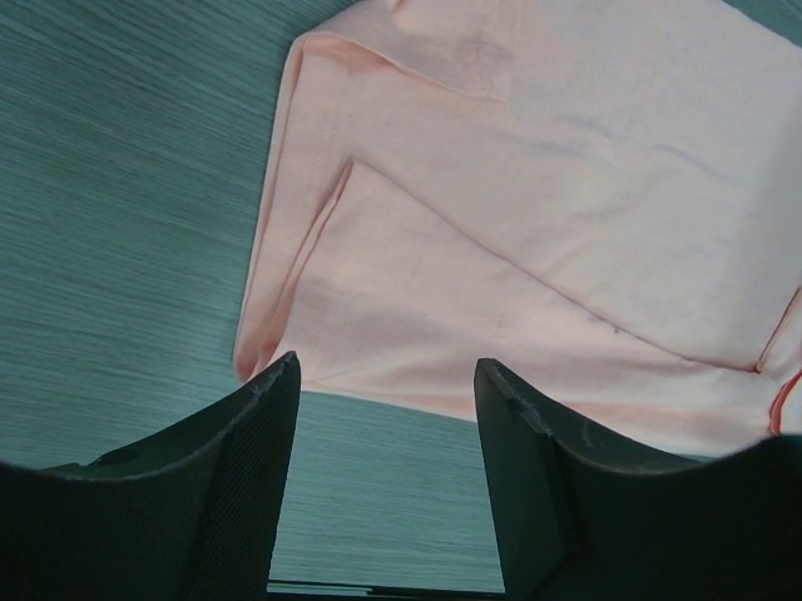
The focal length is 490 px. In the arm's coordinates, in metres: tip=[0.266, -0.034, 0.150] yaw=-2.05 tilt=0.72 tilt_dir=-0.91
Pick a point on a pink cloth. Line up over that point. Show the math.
Pink cloth: at (546, 187)
Where the gripper would land: (307, 282)
Offset right in the image ~ 0.153 m
Offset up in the image ~ 0.052 m
Image right, in the arm's axes = (cos(yaw), sin(yaw)) = (cos(-2.05), sin(-2.05)) = (-0.461, -0.887)
Image up, in the arm's axes = (-sin(yaw), cos(yaw)) = (0.887, -0.461)
Move = offset right * image right + offset up * image up = 0.153 * (-0.461, -0.887) + 0.052 * (0.887, -0.461) = (-0.024, -0.160) m
Goal = tip + move = (0.266, -0.034) + (-0.024, -0.160) = (0.242, -0.194) m
Distance to move = sqrt((-0.024)**2 + (-0.160)**2) = 0.162 m
Lined up to begin with (within 0.02 m)? 0.162 >= 0.02, so no
